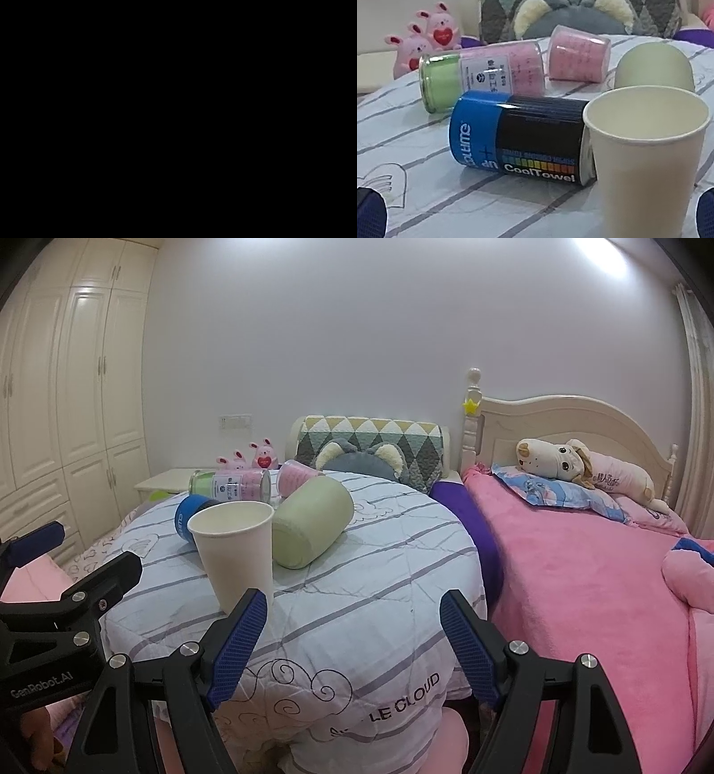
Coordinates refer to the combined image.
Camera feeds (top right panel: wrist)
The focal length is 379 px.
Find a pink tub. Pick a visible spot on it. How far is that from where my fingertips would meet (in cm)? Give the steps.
Where the fingertips would meet: at (538, 179), depth: about 13.1 cm
Pink tub: at (578, 54), depth: about 43.9 cm
Forward = object depth - fingertip depth = 43.9 - 13.1 = 30.8 cm
Right of the fingertips: about 4.6 cm
Down from the fingertips: about -6.6 cm
Total distance = sqrt(forward^2 + right^2 + down^2) = sqrt(30.8^2 + 4.6^2 + (-6.6)^2) = 31.8 cm
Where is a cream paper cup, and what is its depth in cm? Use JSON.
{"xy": [647, 164], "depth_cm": 17.7}
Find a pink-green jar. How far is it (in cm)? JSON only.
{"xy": [480, 74], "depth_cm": 38.9}
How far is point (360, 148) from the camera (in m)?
0.345
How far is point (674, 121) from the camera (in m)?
0.224
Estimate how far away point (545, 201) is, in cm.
26.3
